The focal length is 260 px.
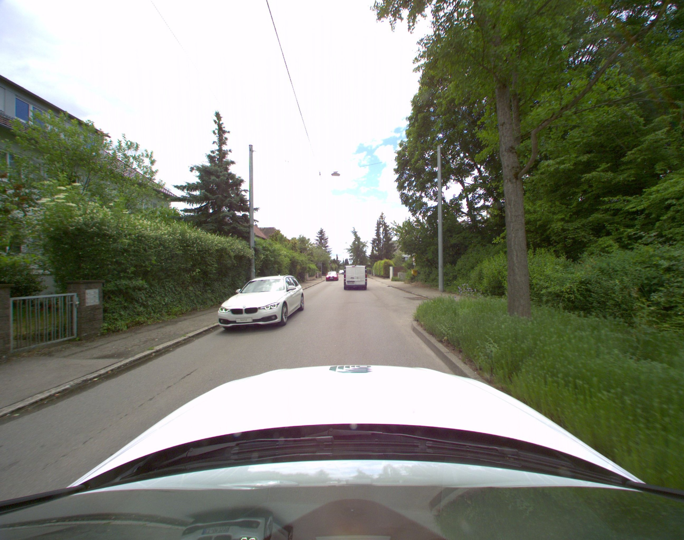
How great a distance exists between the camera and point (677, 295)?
5.07 m

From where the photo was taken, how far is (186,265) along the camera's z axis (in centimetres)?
954

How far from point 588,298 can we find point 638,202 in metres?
4.17

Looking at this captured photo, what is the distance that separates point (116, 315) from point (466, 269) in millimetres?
15464

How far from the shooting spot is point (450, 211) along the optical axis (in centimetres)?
1983

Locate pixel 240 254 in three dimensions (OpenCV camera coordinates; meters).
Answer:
(-5.35, -0.67, 12.86)

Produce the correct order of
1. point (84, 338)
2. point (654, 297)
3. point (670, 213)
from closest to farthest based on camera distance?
point (654, 297)
point (84, 338)
point (670, 213)

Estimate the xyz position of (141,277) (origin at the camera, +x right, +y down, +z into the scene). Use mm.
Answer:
(-6126, 274, 7652)

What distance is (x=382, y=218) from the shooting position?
64.4 m

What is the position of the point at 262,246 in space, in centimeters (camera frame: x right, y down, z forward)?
(-623, -161, 1882)

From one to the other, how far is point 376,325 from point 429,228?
52.7ft

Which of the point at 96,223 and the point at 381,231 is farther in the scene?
the point at 381,231

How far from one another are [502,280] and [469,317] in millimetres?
6867

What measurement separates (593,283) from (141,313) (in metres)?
12.5

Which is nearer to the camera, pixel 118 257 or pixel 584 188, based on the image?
pixel 118 257

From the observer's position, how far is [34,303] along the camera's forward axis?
506cm

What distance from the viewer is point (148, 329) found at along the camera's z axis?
23.1 ft

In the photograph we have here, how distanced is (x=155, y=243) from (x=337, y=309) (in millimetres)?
6284

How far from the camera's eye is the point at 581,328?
3.16 m

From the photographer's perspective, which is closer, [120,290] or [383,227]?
[120,290]

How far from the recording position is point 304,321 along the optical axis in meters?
7.72

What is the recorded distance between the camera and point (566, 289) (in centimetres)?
679

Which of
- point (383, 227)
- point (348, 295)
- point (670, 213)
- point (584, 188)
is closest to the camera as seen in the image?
point (670, 213)
